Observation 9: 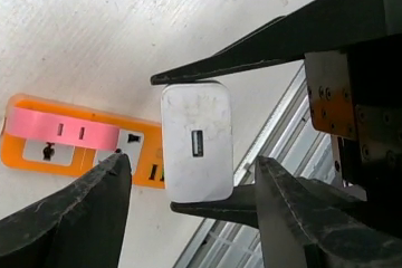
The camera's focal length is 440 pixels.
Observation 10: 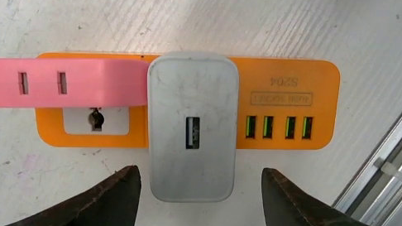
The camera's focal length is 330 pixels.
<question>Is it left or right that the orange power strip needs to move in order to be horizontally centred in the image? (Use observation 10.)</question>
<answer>left</answer>
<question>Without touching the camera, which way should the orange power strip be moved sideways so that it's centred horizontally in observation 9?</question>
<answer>right</answer>
